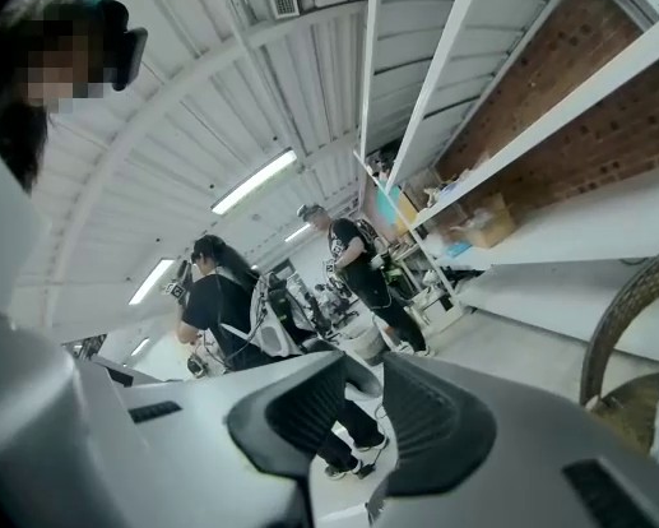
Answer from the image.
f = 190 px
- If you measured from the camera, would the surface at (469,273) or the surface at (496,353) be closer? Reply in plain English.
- That would be the surface at (496,353).
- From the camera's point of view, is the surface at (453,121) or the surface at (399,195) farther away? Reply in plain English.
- The surface at (399,195) lies farther out.
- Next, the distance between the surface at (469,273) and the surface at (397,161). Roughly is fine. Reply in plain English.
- Roughly 1.9 m.
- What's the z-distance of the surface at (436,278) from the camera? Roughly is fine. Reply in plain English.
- That's 2.4 m.
